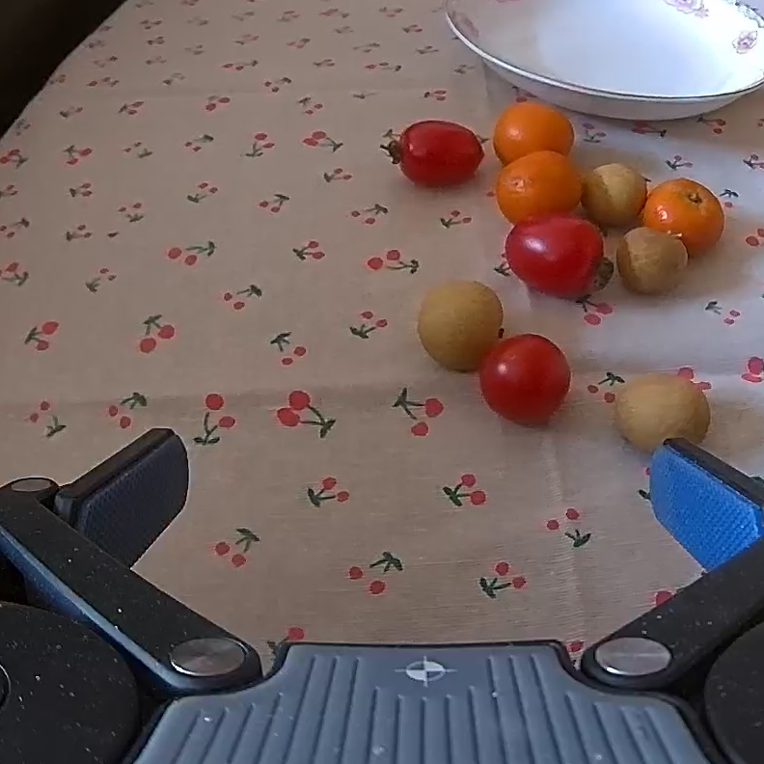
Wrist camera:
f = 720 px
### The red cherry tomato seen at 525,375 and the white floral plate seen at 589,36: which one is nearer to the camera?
The red cherry tomato is closest.

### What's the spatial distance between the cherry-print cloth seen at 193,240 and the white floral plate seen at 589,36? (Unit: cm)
It's about 25.6cm.

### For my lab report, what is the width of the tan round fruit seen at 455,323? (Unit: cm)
That'd be about 2.7cm.

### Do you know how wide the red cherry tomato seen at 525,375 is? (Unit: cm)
Best guess: 2.7cm.

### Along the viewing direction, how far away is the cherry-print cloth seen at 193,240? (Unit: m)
That's 0.281m.

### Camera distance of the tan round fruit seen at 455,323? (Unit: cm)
Looks like 22.7cm.

